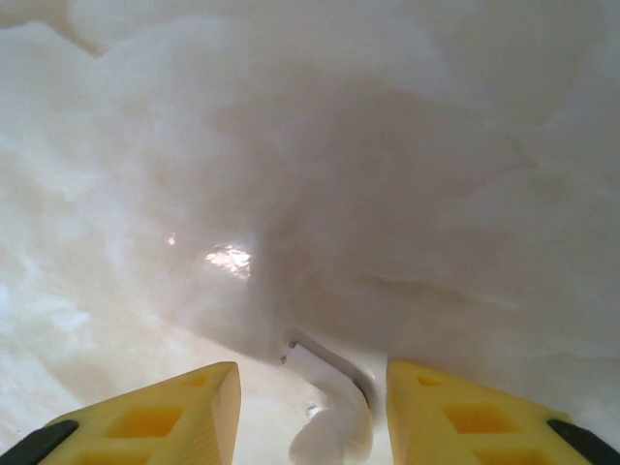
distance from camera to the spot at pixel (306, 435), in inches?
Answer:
3.9 in
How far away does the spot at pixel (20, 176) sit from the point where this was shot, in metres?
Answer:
0.103 m
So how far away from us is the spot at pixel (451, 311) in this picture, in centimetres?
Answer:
8.3 cm
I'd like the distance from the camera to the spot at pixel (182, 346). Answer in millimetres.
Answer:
107 mm
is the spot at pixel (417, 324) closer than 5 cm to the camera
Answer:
Nope
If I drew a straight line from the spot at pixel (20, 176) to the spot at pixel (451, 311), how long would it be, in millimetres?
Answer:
116 mm
